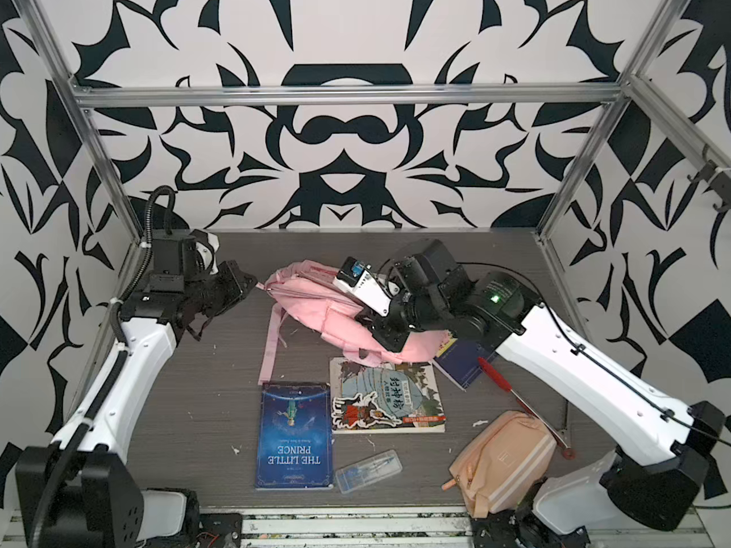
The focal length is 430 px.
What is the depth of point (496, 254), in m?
1.227
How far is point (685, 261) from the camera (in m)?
0.816
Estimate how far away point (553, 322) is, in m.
0.471
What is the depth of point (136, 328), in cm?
54.1
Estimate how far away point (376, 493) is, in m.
0.806
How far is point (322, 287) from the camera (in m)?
0.724
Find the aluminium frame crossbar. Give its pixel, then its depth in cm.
(81, 96), 94.7 cm
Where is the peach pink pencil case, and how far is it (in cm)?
(496, 458), 82.9 cm
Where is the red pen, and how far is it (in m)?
(568, 452), 0.840 m
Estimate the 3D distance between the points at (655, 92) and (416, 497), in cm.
92.9
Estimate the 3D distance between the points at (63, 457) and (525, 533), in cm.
65.4
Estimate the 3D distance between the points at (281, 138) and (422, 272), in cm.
67.5
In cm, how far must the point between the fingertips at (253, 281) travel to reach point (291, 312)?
12.8
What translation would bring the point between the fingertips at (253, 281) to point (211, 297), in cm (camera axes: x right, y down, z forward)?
-4.7, 2.4, -12.9
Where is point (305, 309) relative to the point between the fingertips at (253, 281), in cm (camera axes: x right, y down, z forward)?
10.4, 4.7, -9.8
